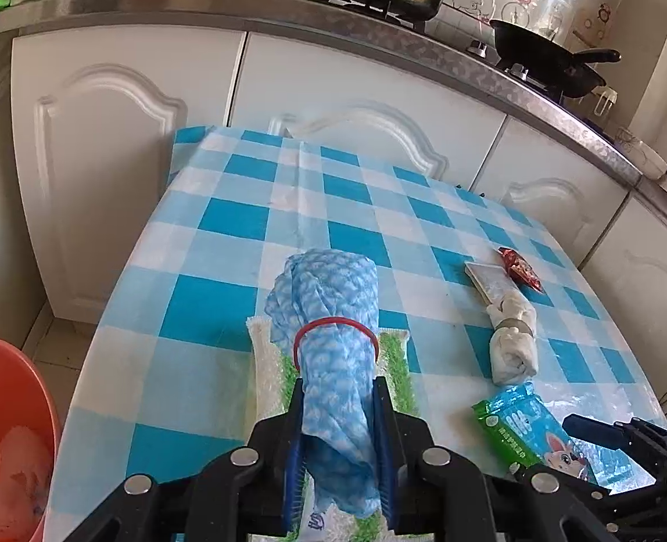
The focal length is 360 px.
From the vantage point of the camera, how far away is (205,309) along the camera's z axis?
0.704 feet

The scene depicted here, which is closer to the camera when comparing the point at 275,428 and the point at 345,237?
the point at 275,428

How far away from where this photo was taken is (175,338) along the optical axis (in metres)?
0.19

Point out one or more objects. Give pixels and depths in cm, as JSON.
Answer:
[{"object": "blue patterned cloth roll", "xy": [332, 338], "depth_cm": 11.1}]

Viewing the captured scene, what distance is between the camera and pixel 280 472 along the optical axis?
0.232 ft

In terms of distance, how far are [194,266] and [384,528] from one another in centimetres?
20.4

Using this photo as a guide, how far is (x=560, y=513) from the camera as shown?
1.88 inches

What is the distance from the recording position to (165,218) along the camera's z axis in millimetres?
272

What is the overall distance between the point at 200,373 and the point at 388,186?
360 mm

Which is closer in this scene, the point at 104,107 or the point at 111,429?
the point at 111,429

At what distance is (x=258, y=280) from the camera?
25.0cm

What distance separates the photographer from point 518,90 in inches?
17.30

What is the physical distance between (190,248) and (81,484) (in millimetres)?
182

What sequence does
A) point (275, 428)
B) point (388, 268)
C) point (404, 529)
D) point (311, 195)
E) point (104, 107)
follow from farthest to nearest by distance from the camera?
point (104, 107), point (311, 195), point (388, 268), point (275, 428), point (404, 529)

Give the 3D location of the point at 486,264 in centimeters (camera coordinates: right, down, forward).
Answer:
(17.6, -1.0, 38.5)

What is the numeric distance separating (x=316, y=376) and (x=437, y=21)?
1068 mm

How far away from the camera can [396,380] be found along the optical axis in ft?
0.61

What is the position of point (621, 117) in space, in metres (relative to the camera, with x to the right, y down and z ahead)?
(0.882, -0.504, 0.758)
